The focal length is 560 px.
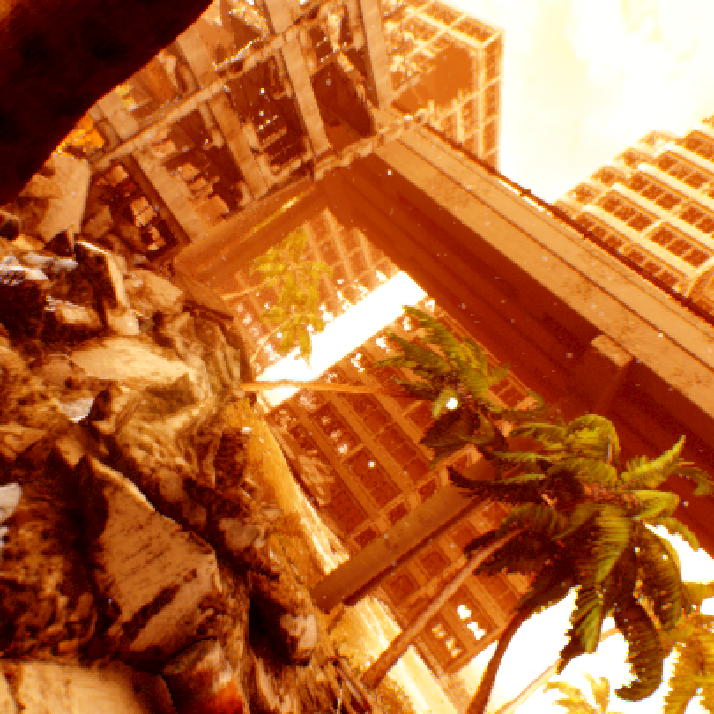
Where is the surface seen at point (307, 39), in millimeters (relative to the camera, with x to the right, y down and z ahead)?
(-1744, -10692, 18815)

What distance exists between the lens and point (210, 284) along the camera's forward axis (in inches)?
1637

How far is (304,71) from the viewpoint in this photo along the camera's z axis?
19.4 meters

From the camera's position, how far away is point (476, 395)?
69.1 ft

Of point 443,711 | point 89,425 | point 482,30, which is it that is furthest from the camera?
point 482,30

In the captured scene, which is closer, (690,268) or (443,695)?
(443,695)

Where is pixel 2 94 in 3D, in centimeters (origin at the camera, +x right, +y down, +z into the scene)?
(-101, -75, 148)

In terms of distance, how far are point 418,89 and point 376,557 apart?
186 ft

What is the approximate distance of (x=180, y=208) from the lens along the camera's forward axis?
20052mm

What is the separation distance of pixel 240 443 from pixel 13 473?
504 centimetres

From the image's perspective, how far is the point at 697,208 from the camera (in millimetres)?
48816

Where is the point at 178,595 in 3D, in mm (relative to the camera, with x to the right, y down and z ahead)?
(-1656, 2191, 5047)

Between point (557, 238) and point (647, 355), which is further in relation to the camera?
point (557, 238)

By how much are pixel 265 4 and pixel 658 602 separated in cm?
2103

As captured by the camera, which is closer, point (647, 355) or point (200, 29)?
point (647, 355)

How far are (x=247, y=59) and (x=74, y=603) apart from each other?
57.6ft

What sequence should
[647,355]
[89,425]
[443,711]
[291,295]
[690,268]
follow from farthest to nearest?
1. [690,268]
2. [291,295]
3. [443,711]
4. [647,355]
5. [89,425]

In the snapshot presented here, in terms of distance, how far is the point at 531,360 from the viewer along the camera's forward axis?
35.0m

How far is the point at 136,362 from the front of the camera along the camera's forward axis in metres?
9.33

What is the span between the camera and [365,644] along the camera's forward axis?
2765 centimetres

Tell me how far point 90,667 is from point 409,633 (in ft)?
42.5

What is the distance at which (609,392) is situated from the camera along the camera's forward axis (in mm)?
28248

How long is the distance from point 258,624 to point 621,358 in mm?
22390
